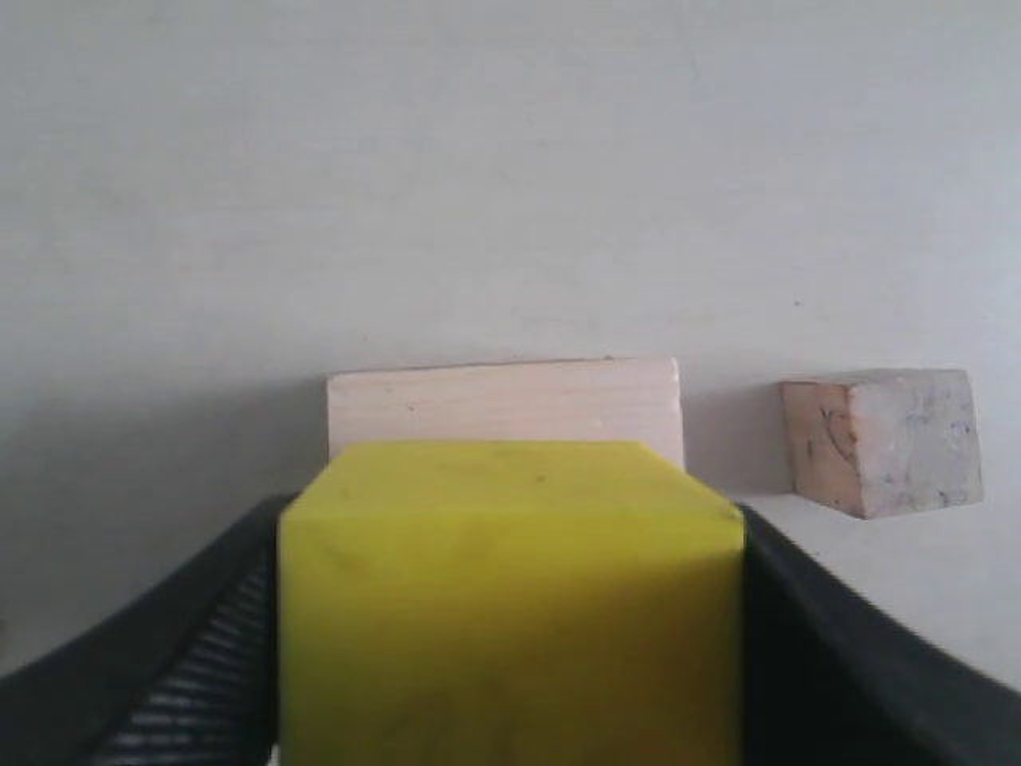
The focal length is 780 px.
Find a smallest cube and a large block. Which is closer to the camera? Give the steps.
Smallest cube: pixel (881, 439), depth ≈ 22.7 cm
Large block: pixel (498, 602), depth ≈ 10.0 cm
Comparison: 10.0 < 22.7
Closer to the camera: large block
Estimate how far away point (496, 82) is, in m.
0.255
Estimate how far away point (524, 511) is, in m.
0.102
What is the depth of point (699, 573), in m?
0.102
